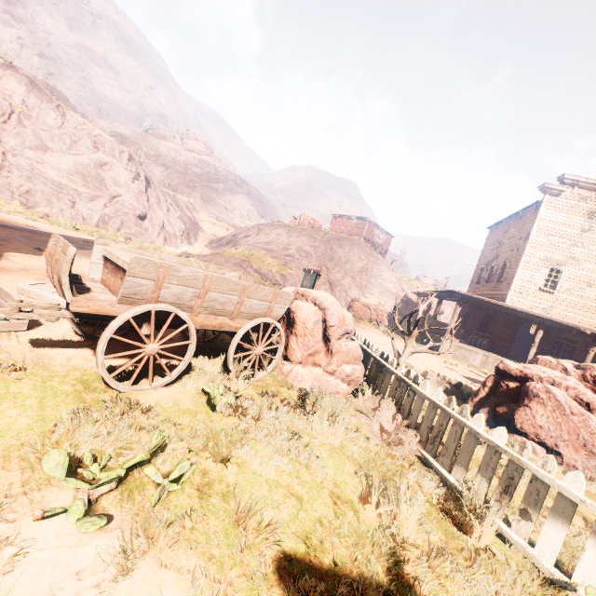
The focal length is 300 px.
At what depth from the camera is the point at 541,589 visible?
8.32ft

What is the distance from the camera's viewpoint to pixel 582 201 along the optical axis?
18.5 meters

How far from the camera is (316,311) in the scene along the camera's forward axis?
5.60 m

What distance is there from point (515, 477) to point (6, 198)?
31993 millimetres

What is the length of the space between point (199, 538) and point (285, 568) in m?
0.64

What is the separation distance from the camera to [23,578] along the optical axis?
1.59 meters

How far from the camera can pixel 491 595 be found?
93.7 inches

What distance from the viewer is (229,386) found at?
183 inches

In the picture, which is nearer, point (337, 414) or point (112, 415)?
point (112, 415)

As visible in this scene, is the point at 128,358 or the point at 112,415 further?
the point at 128,358

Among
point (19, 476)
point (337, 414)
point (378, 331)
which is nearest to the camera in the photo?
point (19, 476)

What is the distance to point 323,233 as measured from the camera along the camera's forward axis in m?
36.7

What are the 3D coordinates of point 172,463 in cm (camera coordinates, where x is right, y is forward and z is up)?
(-111, 264, -147)

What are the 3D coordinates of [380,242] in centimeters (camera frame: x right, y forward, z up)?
(1529, 5528, 1028)

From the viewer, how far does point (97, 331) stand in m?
5.11

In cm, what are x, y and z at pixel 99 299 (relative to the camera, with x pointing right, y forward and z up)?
(-241, 362, -2)

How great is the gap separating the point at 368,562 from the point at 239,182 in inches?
2877

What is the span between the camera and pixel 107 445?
262 cm

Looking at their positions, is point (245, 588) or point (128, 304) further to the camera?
point (128, 304)

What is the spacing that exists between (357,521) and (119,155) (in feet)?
125

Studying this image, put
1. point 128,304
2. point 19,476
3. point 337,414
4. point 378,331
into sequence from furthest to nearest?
point 378,331 → point 337,414 → point 128,304 → point 19,476

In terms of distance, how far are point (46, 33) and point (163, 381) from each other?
4280 inches

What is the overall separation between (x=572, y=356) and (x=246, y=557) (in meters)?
24.4
